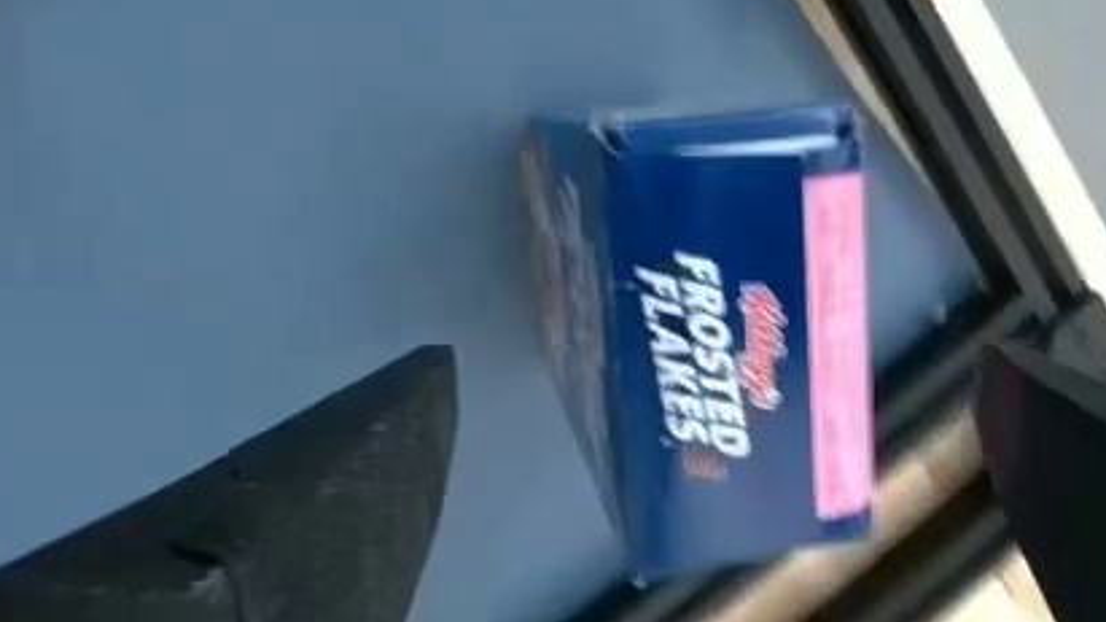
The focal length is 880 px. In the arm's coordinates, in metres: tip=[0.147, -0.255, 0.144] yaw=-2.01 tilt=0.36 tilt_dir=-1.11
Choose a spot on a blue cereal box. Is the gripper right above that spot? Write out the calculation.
Blue cereal box: at (714, 335)
Where the gripper would land: (685, 354)
Error right in the picture ≈ 0.004 m
Error up in the picture ≈ 0.003 m
Picture right, in the arm's axes = (cos(yaw), sin(yaw)) = (cos(-2.01), sin(-2.01)) = (-0.425, -0.905)
Picture up, in the arm's axes = (-sin(yaw), cos(yaw)) = (0.905, -0.425)
Move = error right × picture right + error up × picture up = 0.004 × (-0.425, -0.905) + 0.003 × (0.905, -0.425) = (0.001, -0.005) m
New position = tip + move = (0.147, -0.255) + (0.001, -0.005) = (0.148, -0.260) m
Length of the move = √(0.001² + (-0.005)²) = 0.005 m
Lined up (within 0.02 m)? 0.005 < 0.02, so yes
